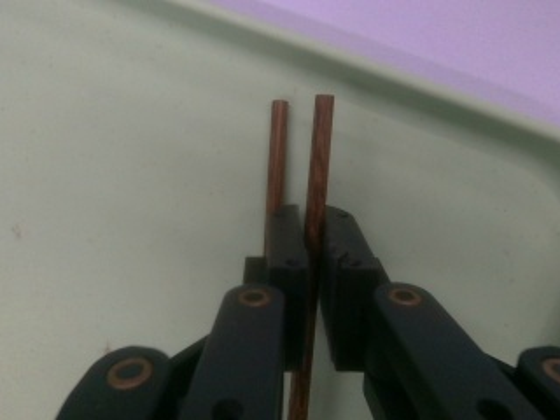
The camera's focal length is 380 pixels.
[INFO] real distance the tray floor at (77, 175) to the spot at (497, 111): 13.3 centimetres
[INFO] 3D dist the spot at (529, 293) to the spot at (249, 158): 9.5 centimetres
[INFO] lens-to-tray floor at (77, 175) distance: 12.8 centimetres
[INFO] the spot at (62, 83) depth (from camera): 12.5 centimetres
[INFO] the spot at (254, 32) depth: 11.5 centimetres
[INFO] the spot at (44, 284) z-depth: 13.5 centimetres
